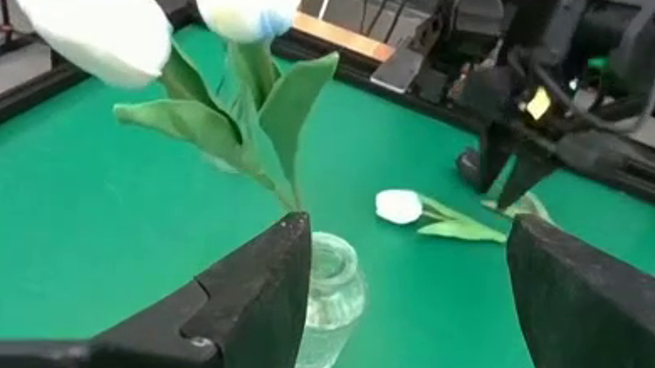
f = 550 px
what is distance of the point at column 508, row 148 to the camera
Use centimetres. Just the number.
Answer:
52
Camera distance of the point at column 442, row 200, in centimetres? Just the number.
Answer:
59
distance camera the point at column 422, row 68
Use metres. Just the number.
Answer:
0.73
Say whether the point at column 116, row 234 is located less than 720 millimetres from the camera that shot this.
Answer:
yes
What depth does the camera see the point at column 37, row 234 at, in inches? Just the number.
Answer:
17
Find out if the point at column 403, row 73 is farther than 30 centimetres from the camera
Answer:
yes
